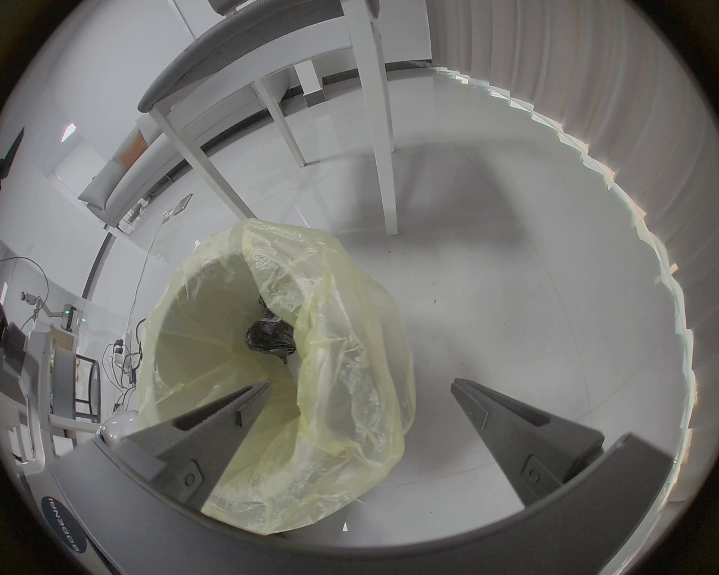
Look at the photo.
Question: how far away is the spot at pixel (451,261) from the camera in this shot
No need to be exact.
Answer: 0.38 m

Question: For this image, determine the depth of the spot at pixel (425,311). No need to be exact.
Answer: 0.35 m

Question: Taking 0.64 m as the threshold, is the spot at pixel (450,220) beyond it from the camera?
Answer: no

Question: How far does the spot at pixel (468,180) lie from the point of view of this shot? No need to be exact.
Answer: 0.46 m

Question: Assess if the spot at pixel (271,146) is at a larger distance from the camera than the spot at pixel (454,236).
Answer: yes

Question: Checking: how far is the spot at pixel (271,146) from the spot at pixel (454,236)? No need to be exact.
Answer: 1.01 m

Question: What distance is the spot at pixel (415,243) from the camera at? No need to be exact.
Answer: 0.41 m

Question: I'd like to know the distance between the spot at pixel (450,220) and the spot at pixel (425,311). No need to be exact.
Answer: 0.23 m

